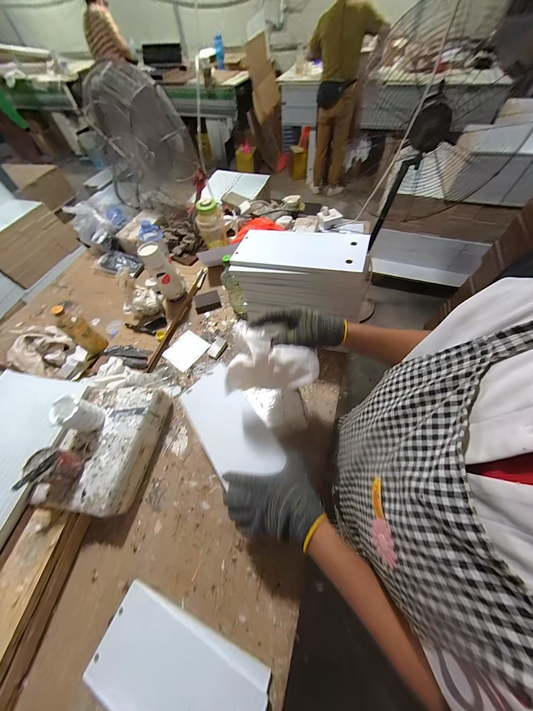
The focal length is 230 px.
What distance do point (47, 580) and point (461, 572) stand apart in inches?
27.86

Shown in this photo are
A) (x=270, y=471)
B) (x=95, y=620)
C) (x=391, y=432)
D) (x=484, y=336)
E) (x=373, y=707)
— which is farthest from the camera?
(x=373, y=707)

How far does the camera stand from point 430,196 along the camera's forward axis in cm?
149.7

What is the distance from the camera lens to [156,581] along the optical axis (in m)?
0.46

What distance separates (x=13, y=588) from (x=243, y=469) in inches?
19.76

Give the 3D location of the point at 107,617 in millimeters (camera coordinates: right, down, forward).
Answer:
(-312, 516, 452)

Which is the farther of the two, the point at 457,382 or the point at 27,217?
the point at 27,217

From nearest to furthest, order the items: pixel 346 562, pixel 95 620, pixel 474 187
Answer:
1. pixel 346 562
2. pixel 95 620
3. pixel 474 187

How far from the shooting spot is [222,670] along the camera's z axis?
1.249ft

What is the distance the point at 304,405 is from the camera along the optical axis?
1.719 ft

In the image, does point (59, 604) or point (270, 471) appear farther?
point (59, 604)

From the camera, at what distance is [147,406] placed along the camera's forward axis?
58.0cm

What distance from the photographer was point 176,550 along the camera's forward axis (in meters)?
0.49

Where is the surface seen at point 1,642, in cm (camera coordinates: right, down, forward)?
(-47.3, 51.2, 40.9)

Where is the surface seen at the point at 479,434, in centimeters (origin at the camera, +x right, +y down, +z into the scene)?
(16.8, 6.2, 18.2)

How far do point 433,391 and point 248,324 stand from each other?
283 millimetres

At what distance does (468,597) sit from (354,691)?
1427mm

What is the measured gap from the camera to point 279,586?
0.43m

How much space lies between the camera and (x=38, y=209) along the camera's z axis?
5.232 ft

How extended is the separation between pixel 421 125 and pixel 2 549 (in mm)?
1772

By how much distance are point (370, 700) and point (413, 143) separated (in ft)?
7.38

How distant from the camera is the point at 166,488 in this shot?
1.828 ft

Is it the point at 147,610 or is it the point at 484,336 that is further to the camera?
the point at 147,610
